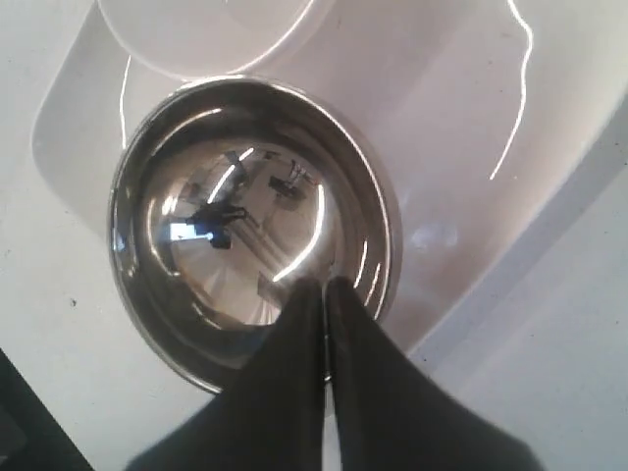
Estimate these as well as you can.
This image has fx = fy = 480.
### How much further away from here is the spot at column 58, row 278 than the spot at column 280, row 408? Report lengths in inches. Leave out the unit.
8.4

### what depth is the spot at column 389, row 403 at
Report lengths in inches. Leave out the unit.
2.8

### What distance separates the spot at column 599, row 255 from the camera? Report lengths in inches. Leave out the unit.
7.3

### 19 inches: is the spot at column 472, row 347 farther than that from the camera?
No.

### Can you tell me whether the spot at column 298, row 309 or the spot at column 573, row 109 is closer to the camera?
spot at column 298, row 309

